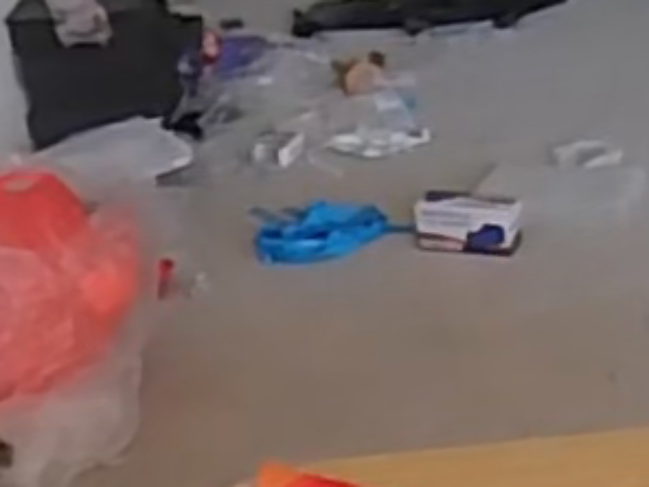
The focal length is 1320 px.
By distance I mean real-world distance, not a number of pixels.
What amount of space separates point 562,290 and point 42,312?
36.73 inches

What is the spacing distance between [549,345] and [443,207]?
16.19 inches

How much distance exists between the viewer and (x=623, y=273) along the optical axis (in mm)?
2399

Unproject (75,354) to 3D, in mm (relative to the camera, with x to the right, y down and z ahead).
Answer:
(-399, 178, 2108)

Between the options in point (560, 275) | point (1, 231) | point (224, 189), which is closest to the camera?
point (1, 231)

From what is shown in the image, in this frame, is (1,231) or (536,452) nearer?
(536,452)

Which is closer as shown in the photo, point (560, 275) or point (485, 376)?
point (485, 376)

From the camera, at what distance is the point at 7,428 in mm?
2059

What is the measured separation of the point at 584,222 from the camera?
257.5cm

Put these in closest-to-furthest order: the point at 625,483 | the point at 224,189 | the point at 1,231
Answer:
the point at 625,483 < the point at 1,231 < the point at 224,189

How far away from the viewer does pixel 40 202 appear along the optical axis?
7.122 feet

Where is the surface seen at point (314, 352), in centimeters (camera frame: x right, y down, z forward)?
(-1.7, 18.6, 224.9)

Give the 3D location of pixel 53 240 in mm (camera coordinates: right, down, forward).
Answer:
(-440, -5, 2148)

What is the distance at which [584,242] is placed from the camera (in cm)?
251.7

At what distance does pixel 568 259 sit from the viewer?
2.479 m

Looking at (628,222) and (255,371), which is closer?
(255,371)

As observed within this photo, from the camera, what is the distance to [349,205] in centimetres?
279.9

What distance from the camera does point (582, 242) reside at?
251.2cm

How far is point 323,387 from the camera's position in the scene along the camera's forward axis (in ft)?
7.169

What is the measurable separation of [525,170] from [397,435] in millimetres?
899

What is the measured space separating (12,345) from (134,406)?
223mm

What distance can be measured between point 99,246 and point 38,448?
349 millimetres

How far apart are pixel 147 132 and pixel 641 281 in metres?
1.149
